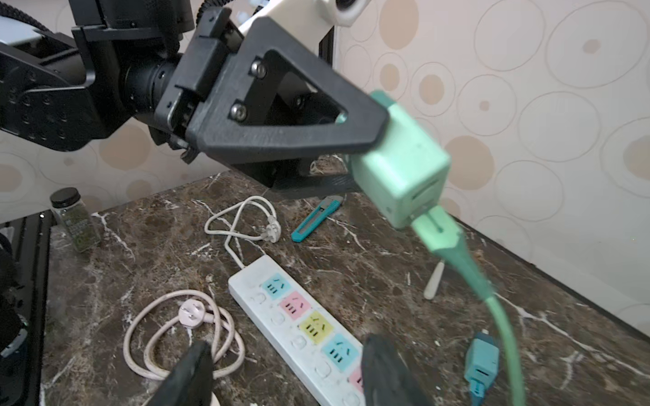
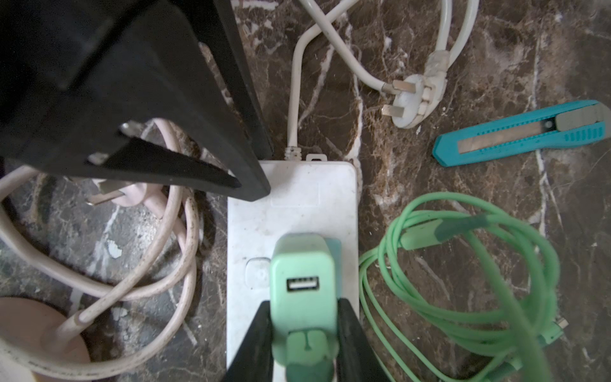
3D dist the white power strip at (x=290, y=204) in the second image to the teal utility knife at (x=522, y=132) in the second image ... 19.5cm
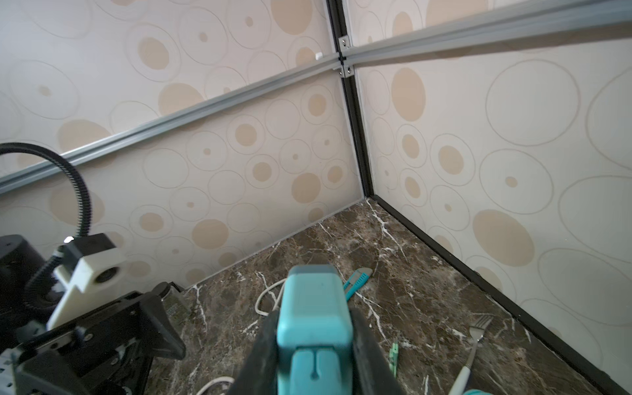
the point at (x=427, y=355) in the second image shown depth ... 16.3cm
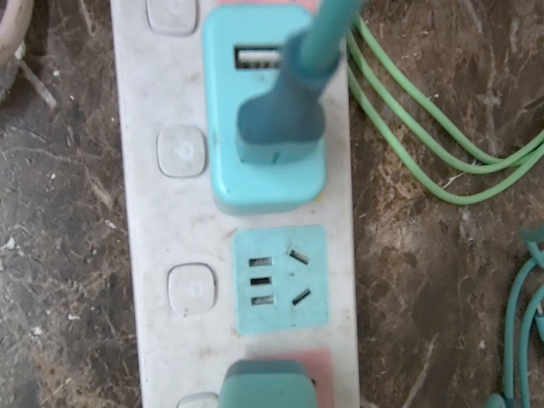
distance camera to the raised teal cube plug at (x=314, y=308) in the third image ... 7.9cm
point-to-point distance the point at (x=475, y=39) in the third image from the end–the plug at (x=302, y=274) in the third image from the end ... 22.8cm
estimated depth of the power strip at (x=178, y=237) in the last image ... 12.0cm
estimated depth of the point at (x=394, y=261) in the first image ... 56.1cm
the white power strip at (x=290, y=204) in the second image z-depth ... 12.5cm
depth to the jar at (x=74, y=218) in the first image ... 48.8cm
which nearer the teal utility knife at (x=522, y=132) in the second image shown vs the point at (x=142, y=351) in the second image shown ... the point at (x=142, y=351) in the second image shown
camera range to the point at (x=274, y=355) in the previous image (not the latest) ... 7.4cm
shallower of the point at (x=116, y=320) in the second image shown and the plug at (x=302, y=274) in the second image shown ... the plug at (x=302, y=274) in the second image shown
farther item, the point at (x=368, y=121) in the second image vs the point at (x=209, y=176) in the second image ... the point at (x=368, y=121) in the second image
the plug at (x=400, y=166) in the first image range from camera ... 11.7cm
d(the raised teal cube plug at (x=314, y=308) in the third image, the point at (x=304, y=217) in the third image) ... 71.9cm
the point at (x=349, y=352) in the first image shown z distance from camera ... 39.6cm
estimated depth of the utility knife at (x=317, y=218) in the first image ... 62.2cm
